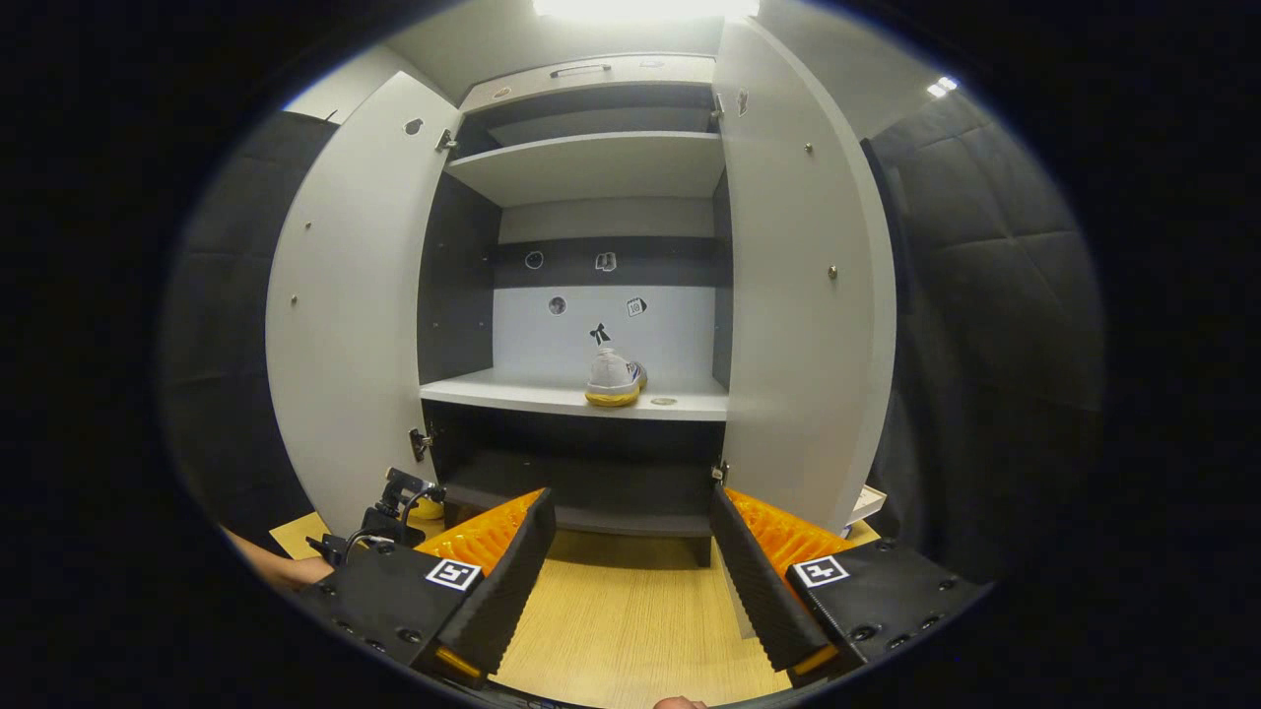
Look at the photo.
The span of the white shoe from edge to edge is 2.6 in.
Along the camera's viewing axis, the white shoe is 15.3 in out.
